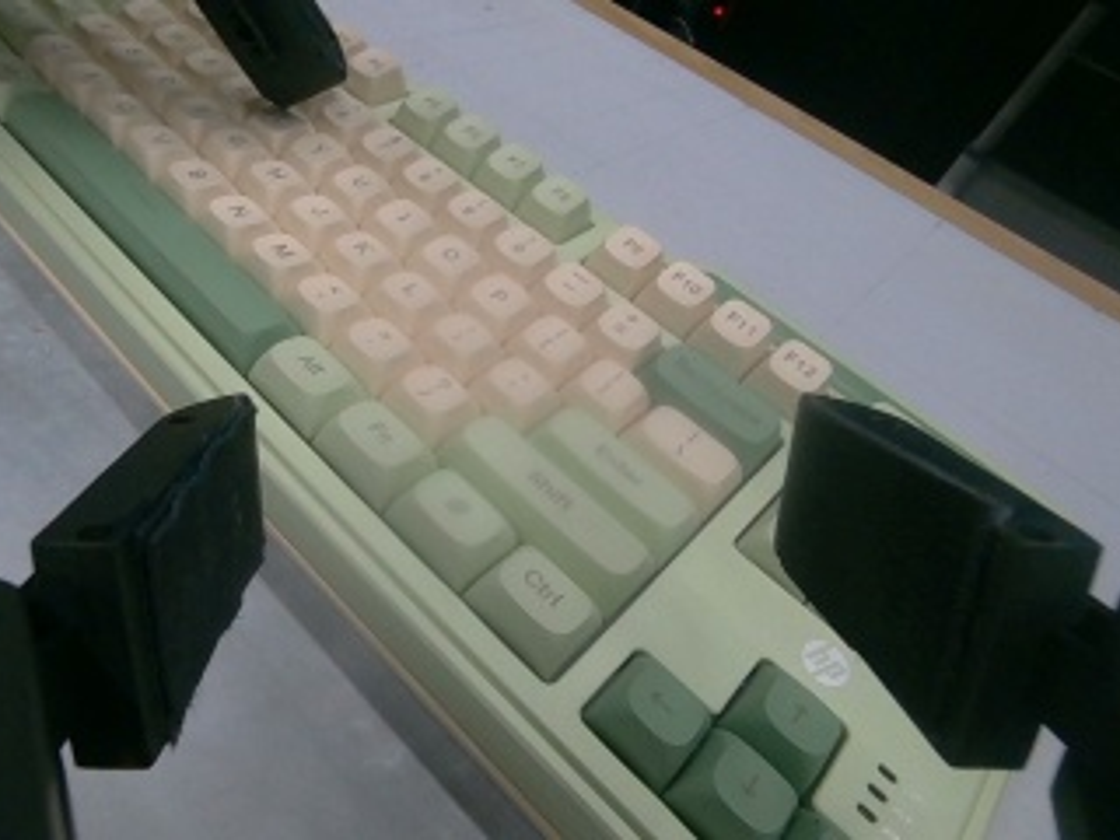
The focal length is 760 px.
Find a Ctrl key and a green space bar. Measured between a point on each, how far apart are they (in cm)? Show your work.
Ctrl key: pixel (526, 600), depth ~ 14.4 cm
Green space bar: pixel (208, 285), depth ~ 18.0 cm
Offset across the image ~ 9.8 cm
Depth offset = 18.0 - 14.4 = 3.6 cm
Total distance = sqrt(offset across the image**2 + depth offset**2) = sqrt(9.8**2 + 3.6**2) = 10.4 cm
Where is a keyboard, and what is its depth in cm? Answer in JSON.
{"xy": [526, 390], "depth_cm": 17.9}
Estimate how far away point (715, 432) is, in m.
0.18
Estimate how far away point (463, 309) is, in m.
0.20
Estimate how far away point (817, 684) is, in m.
0.15
